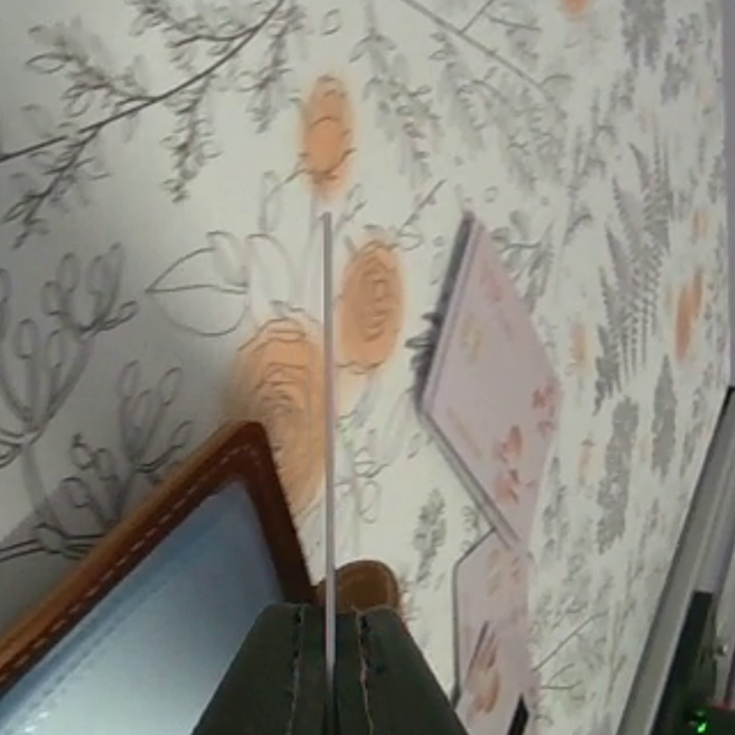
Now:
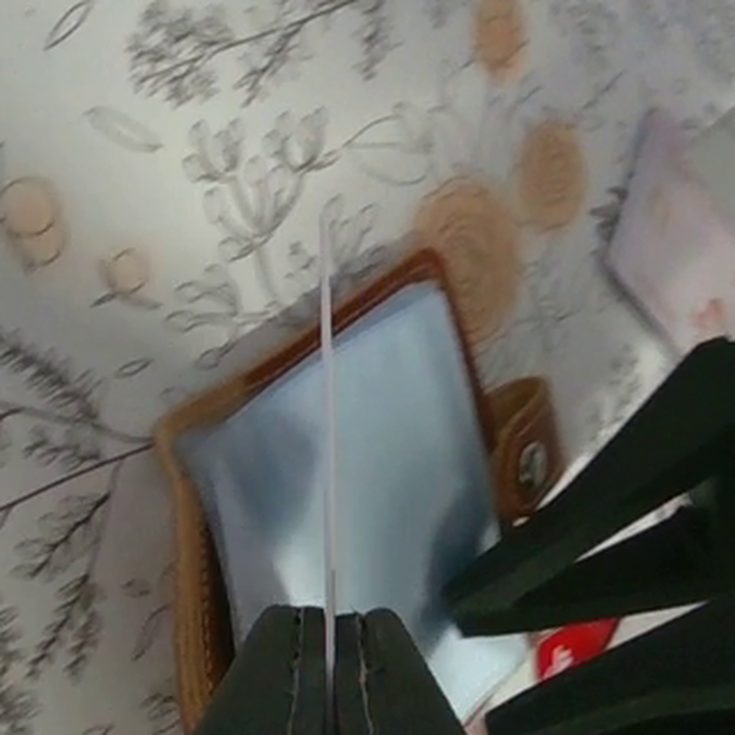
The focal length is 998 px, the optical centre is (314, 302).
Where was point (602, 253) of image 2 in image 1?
[417, 390]
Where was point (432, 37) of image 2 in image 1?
[255, 144]
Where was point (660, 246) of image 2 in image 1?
[470, 375]
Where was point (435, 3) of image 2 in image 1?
[260, 101]
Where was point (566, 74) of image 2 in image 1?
[390, 186]
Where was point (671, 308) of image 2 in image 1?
[476, 444]
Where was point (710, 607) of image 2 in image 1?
out of view
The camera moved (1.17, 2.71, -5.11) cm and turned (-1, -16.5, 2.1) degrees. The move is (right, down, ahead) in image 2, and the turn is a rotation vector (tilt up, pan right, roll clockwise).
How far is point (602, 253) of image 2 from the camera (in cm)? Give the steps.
Same point in image 1: (417, 390)
Lens distortion: small
With the camera's turn undone = (417, 390) rotated by (1, 16.5, -2.1) degrees = (728, 369)
Shift in x = 728 - 602 = 126 px
Pixels from centre = 728 - 314 = 414 px
Depth = (focal length * move right - pixels from centre * move ahead) / shift = (998 * 1.17 - 414 * (-5.11)) / 126 = (1167.66 - (-2115.54)) / 126 = 3283.2 / 126 = 26.1 cm
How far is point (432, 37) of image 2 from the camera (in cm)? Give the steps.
Same point in image 1: (255, 144)
Lens distortion: small
With the camera's turn undone = (255, 144) rotated by (1, 16.5, -2.1) degrees = (540, 119)
Shift in x = 540 - 432 = 108 px
Pixels from centre = 540 - 314 = 226 px
Depth = (focal length * move right - pixels from centre * move ahead) / shift = (998 * 1.17 - 226 * (-5.11)) / 108 = (1167.66 - (-1154.86)) / 108 = 2322.52 / 108 = 21.5 cm
